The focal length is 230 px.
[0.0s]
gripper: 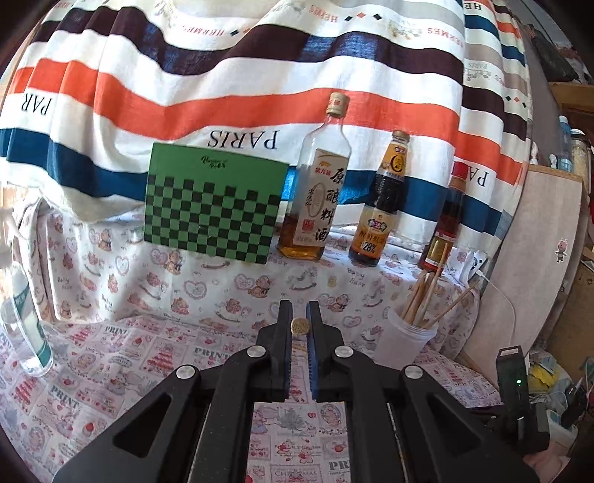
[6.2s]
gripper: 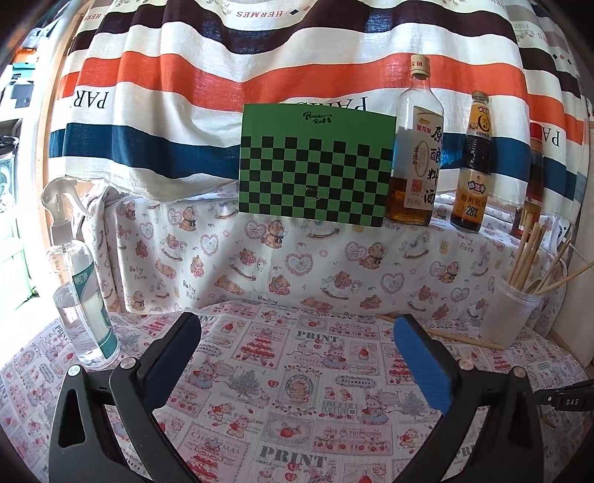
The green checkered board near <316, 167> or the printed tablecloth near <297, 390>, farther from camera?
The green checkered board.
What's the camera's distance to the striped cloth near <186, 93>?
0.251m.
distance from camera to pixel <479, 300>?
0.289m.
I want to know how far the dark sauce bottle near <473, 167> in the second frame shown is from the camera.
0.262m.
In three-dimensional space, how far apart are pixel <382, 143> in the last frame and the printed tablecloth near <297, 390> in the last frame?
0.274m.
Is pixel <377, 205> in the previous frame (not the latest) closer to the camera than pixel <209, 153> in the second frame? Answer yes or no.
No.
